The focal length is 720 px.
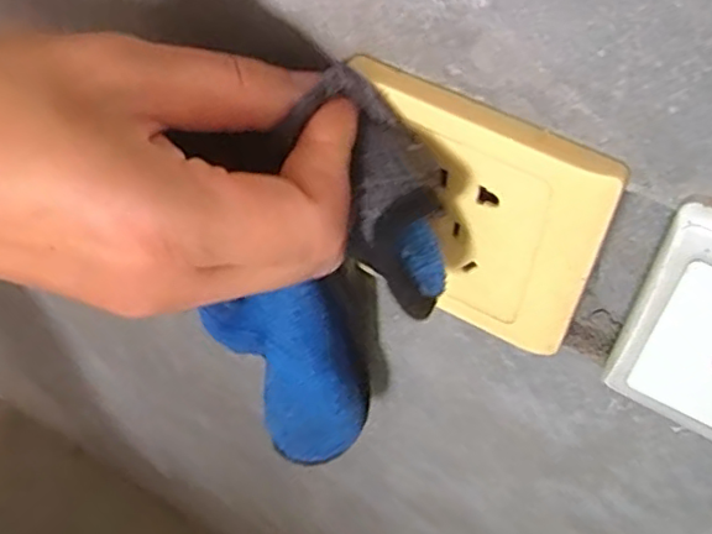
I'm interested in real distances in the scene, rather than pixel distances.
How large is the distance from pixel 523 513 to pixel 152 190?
0.273m

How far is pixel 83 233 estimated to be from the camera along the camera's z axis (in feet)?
0.550

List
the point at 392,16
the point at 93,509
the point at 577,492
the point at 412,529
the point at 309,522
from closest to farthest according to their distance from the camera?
1. the point at 392,16
2. the point at 577,492
3. the point at 412,529
4. the point at 309,522
5. the point at 93,509

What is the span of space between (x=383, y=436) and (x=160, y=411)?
0.282 m

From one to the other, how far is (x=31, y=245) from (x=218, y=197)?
44 millimetres

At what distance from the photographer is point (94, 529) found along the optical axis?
0.873 metres

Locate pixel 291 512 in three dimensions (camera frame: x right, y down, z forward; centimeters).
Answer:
(-5.2, 20.1, 60.7)

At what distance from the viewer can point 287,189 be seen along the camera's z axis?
17.9 centimetres

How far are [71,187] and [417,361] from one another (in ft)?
0.600

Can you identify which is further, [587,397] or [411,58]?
[587,397]

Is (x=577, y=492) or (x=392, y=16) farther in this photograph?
(x=577, y=492)

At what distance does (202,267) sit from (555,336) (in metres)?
0.121

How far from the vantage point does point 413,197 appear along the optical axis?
192 mm

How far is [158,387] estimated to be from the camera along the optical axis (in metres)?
0.566

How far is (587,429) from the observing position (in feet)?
0.899

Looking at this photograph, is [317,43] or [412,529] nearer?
[317,43]

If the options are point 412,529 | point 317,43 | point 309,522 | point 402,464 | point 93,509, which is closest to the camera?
point 317,43

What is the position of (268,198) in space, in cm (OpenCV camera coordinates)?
(-2.0, -1.7, 17.5)

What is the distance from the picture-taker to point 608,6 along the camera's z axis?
155mm

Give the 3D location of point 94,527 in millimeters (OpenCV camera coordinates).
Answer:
(-298, 299, 875)

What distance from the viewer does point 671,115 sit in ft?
0.538

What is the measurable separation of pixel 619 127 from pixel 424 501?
0.992 ft

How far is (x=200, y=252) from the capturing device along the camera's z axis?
173mm
